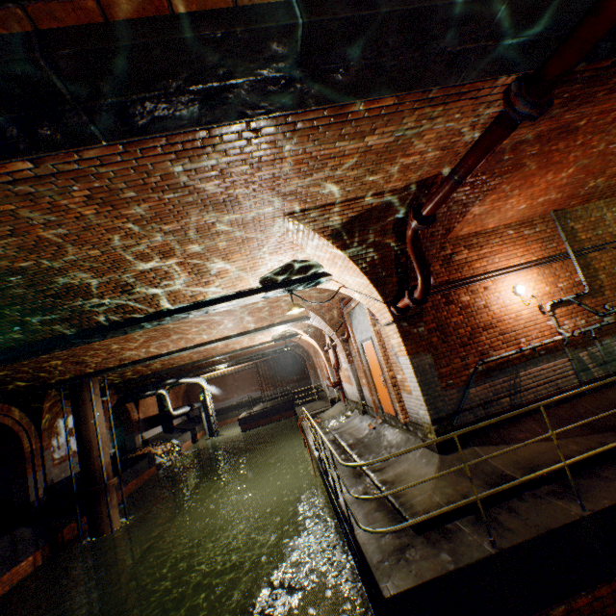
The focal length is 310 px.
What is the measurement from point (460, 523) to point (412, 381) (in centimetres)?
246

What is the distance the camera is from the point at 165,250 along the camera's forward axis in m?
4.49

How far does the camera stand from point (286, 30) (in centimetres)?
161

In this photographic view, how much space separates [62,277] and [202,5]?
4265mm

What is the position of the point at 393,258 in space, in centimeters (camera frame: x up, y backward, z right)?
(93, -579, 160)

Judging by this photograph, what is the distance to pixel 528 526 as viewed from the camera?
3.77 meters

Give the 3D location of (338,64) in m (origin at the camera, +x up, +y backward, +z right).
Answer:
(1.49, -1.88, 0.19)

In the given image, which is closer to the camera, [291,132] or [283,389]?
[291,132]

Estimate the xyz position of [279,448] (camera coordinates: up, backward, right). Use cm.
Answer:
(-1220, -2683, -247)

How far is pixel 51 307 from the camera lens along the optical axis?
5.02m

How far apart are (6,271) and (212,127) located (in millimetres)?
3583

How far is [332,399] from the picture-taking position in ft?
52.6

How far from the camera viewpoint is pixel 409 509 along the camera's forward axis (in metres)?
4.69

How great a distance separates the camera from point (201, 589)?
1333cm

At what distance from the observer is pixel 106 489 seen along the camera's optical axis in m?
11.5

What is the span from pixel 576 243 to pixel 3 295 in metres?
11.0

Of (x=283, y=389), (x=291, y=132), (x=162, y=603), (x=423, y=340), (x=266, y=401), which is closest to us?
(x=291, y=132)

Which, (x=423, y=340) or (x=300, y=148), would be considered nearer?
(x=300, y=148)

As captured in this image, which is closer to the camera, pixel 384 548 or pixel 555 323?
pixel 384 548

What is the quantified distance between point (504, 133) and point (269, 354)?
950 inches

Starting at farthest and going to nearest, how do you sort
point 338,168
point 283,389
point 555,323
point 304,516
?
1. point 283,389
2. point 304,516
3. point 555,323
4. point 338,168

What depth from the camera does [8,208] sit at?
8.87 feet

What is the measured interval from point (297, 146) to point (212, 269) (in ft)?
9.90
